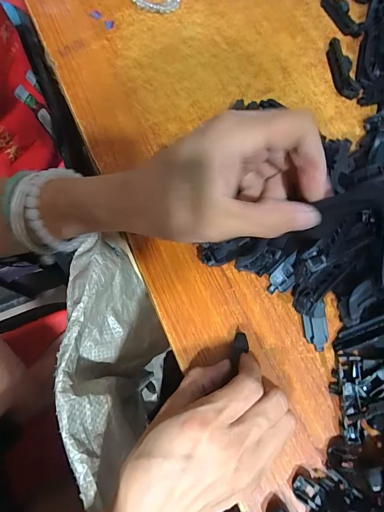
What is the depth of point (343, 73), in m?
0.325
